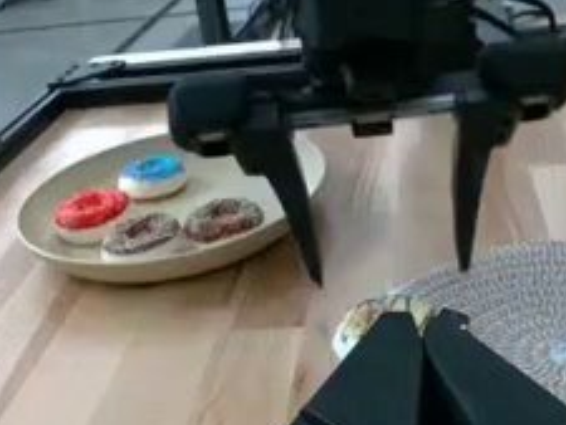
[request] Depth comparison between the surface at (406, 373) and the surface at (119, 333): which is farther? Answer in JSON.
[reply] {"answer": "surface at (119, 333)"}
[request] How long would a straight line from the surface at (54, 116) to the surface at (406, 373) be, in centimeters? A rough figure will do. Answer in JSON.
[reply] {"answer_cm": 76}
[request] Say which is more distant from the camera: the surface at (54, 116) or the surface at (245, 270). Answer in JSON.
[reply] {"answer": "surface at (54, 116)"}
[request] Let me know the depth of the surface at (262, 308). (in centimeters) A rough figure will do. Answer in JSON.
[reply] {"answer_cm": 45}
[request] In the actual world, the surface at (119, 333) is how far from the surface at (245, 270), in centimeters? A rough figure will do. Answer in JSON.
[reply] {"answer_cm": 8}
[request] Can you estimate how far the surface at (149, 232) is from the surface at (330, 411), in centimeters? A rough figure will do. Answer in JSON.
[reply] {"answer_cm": 44}
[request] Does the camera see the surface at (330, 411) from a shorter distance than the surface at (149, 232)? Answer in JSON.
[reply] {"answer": true}
